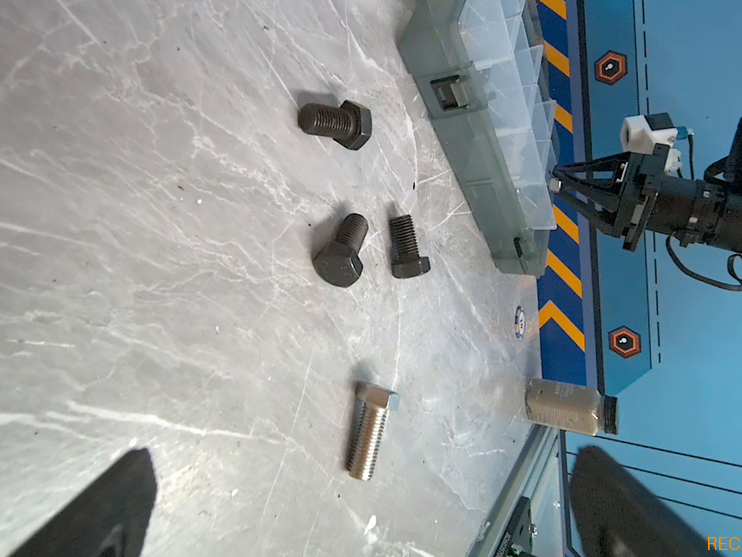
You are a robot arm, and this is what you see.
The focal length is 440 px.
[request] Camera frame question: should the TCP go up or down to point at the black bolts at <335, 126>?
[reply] up
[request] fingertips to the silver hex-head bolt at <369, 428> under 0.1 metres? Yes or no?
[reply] no
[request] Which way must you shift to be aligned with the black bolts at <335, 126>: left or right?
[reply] left
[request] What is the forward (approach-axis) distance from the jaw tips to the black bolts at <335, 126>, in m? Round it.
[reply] 0.17 metres
